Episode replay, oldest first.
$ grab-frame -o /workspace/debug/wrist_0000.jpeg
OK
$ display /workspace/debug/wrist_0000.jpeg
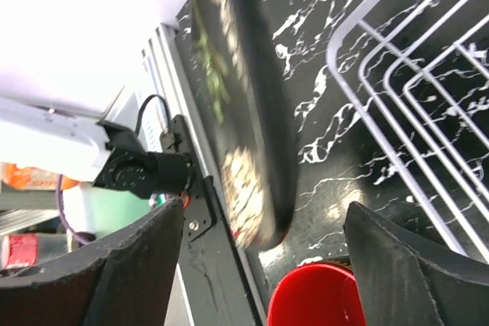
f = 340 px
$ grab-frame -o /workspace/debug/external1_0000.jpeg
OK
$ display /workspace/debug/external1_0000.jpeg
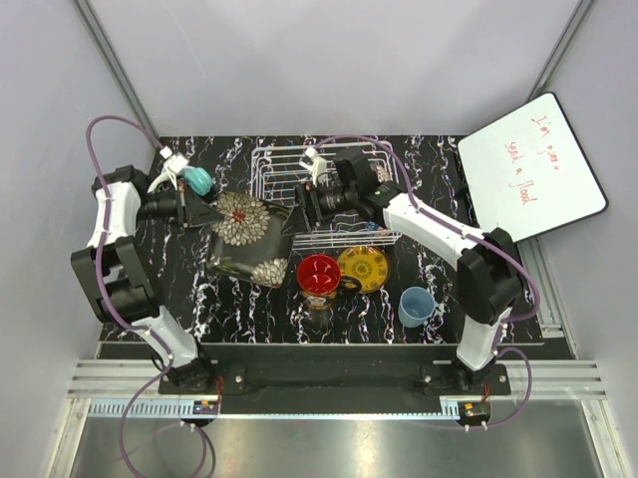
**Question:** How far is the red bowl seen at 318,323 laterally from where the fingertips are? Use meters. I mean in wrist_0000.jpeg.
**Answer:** 0.046 metres right.

